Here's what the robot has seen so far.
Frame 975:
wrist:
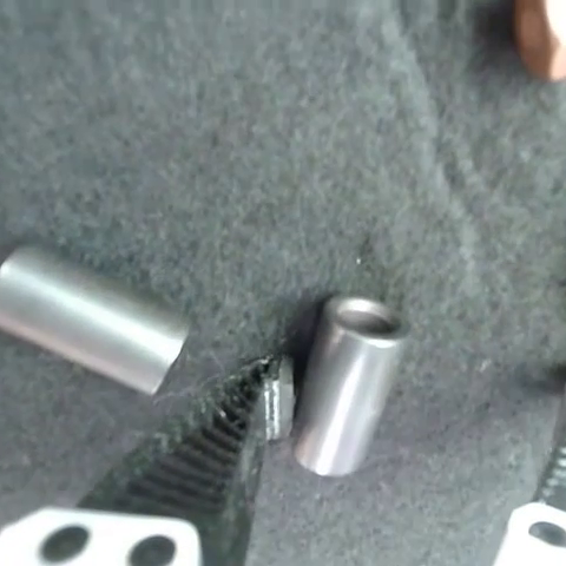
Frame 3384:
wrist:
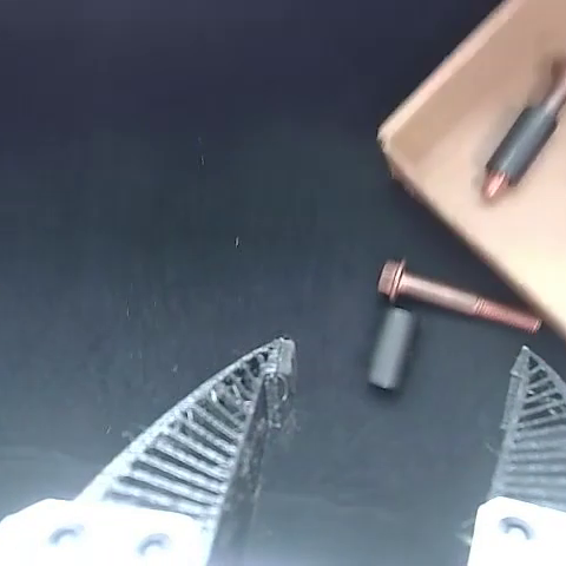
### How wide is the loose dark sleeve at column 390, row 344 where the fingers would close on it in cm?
1.4 centimetres.

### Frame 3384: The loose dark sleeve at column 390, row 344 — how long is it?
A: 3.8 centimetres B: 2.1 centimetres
A: 3.8 centimetres

